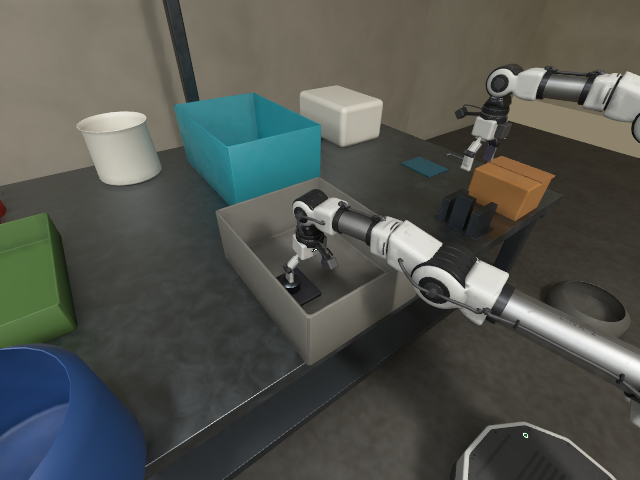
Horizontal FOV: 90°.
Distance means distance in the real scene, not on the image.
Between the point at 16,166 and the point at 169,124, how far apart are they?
0.869m

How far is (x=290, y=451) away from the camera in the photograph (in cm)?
136.4

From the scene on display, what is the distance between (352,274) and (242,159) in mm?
558

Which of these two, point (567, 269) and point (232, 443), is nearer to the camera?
point (232, 443)

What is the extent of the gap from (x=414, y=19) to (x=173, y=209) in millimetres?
2945

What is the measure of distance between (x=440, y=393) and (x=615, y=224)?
7.912 feet

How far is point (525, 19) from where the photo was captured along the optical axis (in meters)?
4.129

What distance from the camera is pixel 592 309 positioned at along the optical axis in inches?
78.46

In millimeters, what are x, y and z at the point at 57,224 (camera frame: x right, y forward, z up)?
(-956, 1174, 56)

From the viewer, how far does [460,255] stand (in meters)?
0.541

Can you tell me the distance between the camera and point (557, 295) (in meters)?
1.951

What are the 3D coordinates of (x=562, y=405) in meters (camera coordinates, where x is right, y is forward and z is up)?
(1.155, 1.535, -0.788)

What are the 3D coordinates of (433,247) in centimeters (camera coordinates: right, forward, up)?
(19.8, 56.2, -1.3)

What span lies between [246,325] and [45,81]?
1881mm

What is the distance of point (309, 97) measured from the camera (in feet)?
5.918

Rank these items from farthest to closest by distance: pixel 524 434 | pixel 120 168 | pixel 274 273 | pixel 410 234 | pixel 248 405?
pixel 120 168
pixel 524 434
pixel 274 273
pixel 248 405
pixel 410 234

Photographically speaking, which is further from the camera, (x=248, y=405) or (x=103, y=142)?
(x=103, y=142)

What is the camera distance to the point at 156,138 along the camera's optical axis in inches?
86.07

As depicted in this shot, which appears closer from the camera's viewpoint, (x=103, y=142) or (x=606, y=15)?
(x=103, y=142)

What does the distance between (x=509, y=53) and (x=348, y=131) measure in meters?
4.017

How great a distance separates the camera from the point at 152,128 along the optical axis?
2.141 m

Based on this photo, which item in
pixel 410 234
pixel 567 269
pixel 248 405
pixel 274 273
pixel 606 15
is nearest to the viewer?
pixel 410 234

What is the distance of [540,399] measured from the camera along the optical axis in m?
1.556
